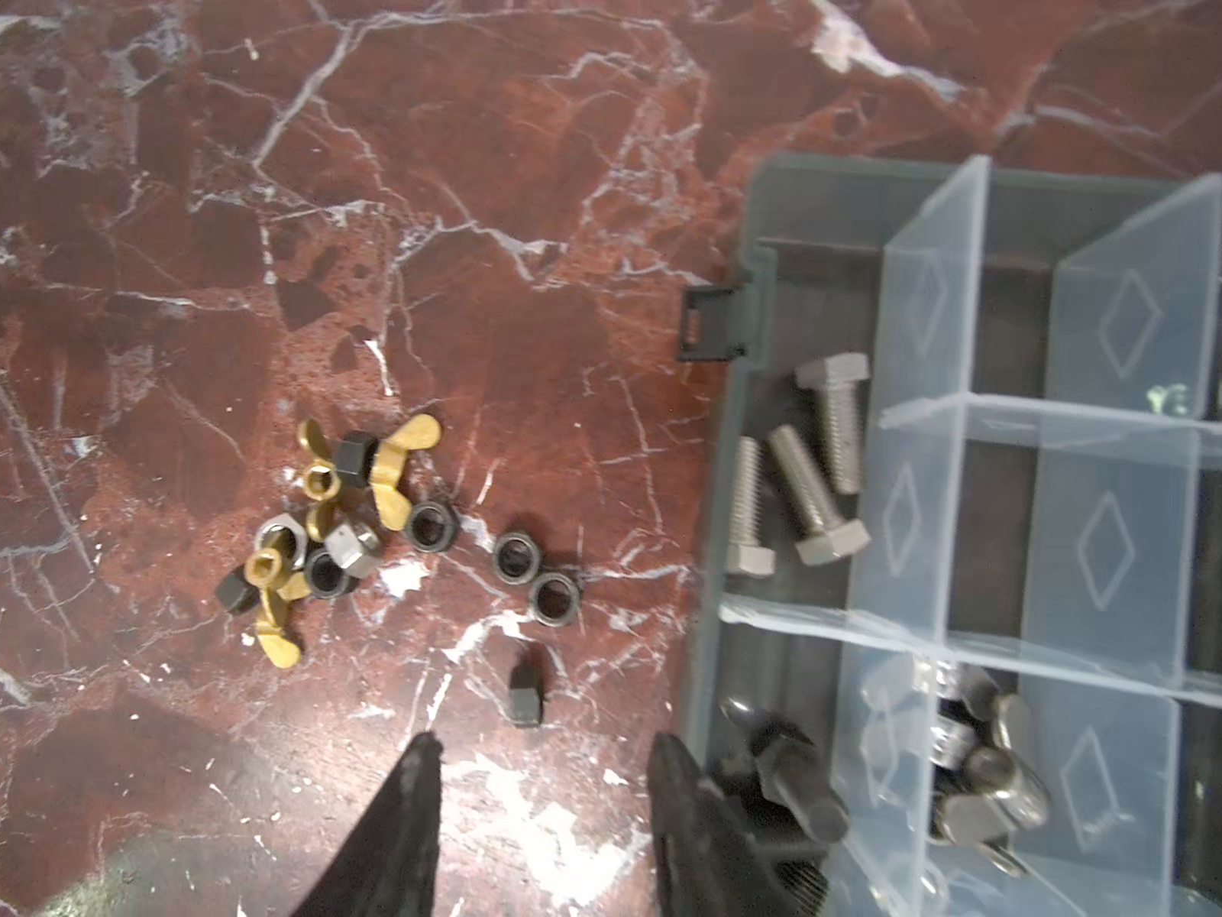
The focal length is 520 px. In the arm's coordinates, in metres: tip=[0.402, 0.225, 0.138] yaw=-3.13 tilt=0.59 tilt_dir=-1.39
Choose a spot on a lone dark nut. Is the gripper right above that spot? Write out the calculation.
Lone dark nut: at (528, 698)
Going straight down, the gripper lands at: (579, 624)
Error right in the picture: about -0.018 m
Error up in the picture: about -0.023 m
Picture right, in the arm's axes = (cos(yaw), sin(yaw)) = (cos(-3.13), sin(-3.13)) = (-1.000, -0.012)
Picture up, in the arm's axes = (-sin(yaw), cos(yaw)) = (0.012, -1.000)
Move = error right * picture right + error up * picture up = -0.018 * (-1.000, -0.012) + (-0.023) * (0.012, -1.000) = (0.018, 0.023) m
Target = tip + move = (0.402, 0.225) + (0.018, 0.023) = (0.420, 0.248) m
Length of the move = sqrt(0.018^2 + 0.023^2) = 0.029 m
Lined up (within 0.02 m)? 0.029 >= 0.02, so no
